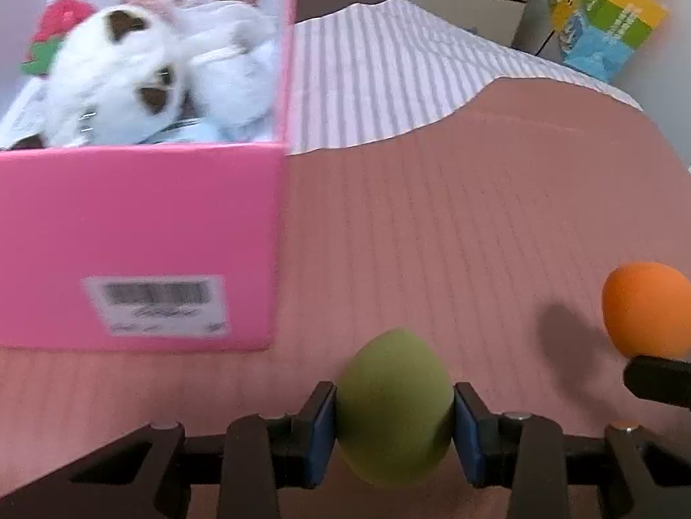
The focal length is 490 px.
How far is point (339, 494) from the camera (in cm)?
17.6
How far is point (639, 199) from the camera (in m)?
0.35
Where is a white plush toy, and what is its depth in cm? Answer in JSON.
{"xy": [115, 87], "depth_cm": 19.7}
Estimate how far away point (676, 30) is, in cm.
65.1
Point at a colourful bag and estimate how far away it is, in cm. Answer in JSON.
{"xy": [602, 18], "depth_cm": 68.4}
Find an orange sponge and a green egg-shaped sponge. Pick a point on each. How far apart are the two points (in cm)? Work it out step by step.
Orange sponge: at (653, 310), depth ≈ 17.0 cm
Green egg-shaped sponge: at (393, 391), depth ≈ 13.4 cm
Difference in the image plane ≈ 10.2 cm
Depth difference = 17.0 - 13.4 = 3.6 cm
Distance = √(difference in the image plane² + depth difference²) = √(10.2² + 3.6²) = 10.8 cm
